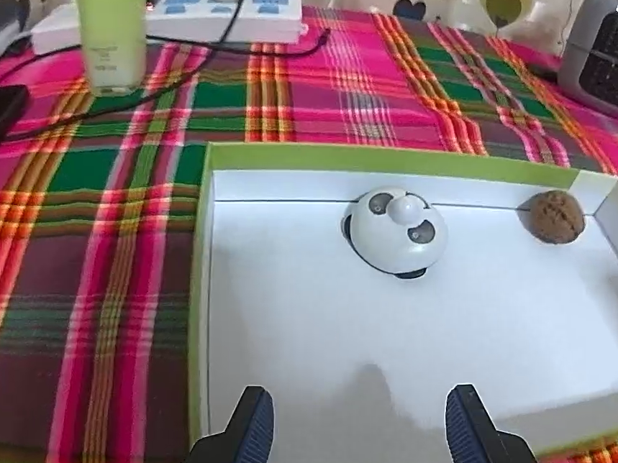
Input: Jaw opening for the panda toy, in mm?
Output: About 46 millimeters.
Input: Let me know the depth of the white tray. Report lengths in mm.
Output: About 173 millimeters.
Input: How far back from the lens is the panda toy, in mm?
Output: About 190 millimeters.
